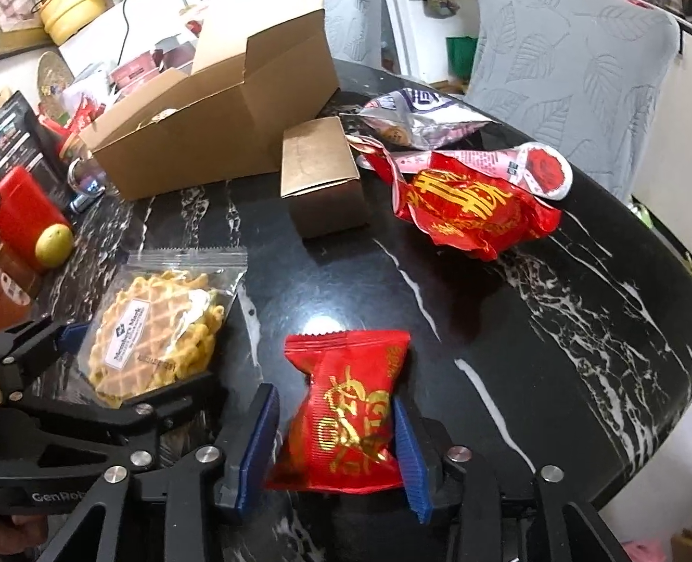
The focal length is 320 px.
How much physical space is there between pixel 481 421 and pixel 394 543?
59 mm

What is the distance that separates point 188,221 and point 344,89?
0.278 m

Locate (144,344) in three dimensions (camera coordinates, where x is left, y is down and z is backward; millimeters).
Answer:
(92, 27, -123)

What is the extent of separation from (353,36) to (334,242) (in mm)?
623

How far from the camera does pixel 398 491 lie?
0.330ft

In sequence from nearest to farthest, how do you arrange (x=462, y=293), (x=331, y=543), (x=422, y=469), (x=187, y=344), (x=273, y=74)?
(x=422, y=469), (x=331, y=543), (x=187, y=344), (x=462, y=293), (x=273, y=74)

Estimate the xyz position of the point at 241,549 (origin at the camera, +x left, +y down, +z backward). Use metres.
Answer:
(0.043, 0.110, -0.093)

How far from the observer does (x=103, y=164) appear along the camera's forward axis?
0.273 metres

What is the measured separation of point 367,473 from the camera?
0.083 meters

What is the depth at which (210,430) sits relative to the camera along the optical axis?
13.1cm

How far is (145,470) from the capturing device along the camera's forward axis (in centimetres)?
6.5

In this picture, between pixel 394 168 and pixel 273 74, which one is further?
pixel 273 74

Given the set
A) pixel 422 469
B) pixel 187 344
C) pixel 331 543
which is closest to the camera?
pixel 422 469

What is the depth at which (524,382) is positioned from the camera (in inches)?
4.55

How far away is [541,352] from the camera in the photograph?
0.121 m

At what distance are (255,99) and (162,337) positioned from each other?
192 mm

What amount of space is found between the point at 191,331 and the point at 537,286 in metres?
0.167

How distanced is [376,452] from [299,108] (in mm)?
309

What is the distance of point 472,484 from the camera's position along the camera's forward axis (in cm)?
5.8

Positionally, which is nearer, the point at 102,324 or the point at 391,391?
the point at 391,391

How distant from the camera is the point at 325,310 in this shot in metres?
0.161

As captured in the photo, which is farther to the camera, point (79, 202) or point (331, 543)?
point (79, 202)

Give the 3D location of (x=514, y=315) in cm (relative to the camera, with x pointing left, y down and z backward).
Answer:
(-7.9, 1.5, -13.6)
